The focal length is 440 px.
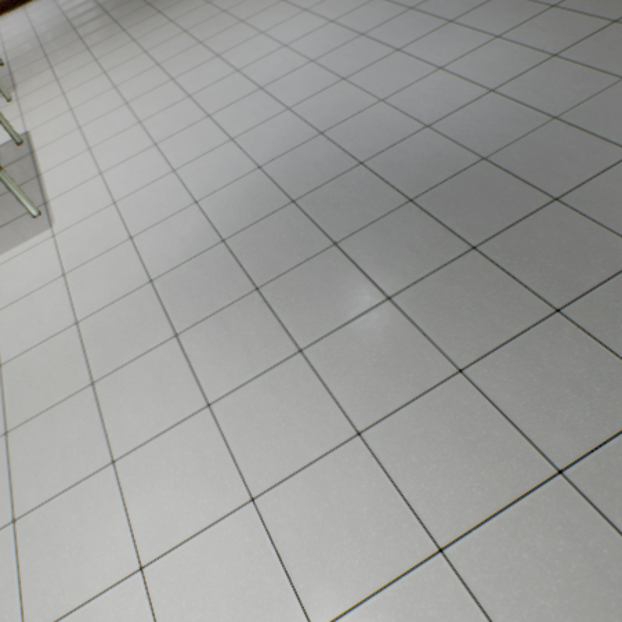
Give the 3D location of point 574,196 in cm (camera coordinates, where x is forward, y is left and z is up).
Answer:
(235, -130, 56)

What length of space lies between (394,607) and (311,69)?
12.5 ft

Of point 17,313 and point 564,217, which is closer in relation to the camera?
point 564,217

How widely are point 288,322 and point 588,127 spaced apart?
2.01 meters

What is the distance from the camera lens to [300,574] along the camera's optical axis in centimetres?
151

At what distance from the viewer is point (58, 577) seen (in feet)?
5.40

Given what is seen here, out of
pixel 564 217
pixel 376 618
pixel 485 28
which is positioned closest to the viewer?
pixel 376 618

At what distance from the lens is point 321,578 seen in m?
1.49

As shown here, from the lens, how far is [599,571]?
4.52ft

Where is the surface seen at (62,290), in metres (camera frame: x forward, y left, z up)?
(2.74, 1.60, 0.12)

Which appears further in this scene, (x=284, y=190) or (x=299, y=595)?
(x=284, y=190)

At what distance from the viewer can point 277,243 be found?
2.59 meters

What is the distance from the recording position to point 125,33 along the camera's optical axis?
549 cm

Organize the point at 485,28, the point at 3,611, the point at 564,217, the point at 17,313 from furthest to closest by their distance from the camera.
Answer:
the point at 485,28
the point at 17,313
the point at 564,217
the point at 3,611

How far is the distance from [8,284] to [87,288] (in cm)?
70

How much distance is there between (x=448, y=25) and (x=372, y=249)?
2.45 m

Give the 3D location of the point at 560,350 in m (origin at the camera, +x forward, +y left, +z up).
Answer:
(1.86, -1.00, -0.17)

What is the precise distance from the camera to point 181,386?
2105mm

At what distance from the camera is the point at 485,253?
2242 millimetres

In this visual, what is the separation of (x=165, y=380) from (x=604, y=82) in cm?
308

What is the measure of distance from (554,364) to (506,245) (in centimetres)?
68

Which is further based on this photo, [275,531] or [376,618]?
[275,531]

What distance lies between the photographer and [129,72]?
4.71m
